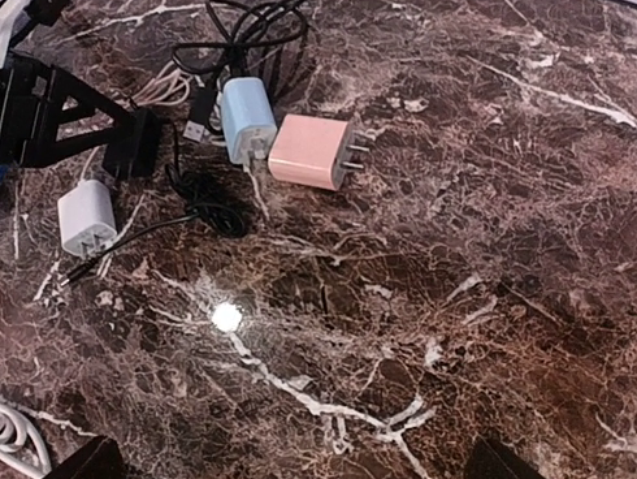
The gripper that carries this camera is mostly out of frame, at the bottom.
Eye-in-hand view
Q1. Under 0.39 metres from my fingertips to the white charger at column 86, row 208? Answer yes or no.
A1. yes

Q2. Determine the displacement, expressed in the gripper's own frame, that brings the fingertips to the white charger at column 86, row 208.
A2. 0.154 metres left; 0.021 metres down; 0.221 metres forward

